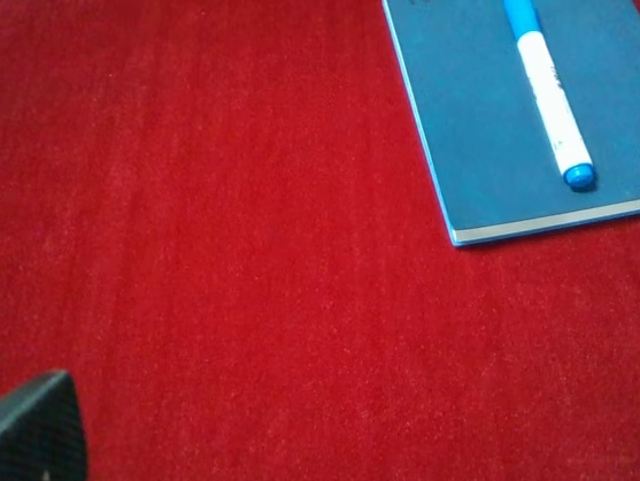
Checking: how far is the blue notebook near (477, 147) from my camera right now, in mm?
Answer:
Approx. 398 mm
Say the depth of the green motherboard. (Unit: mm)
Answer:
No green motherboard in this image
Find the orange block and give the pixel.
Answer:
Not in this picture
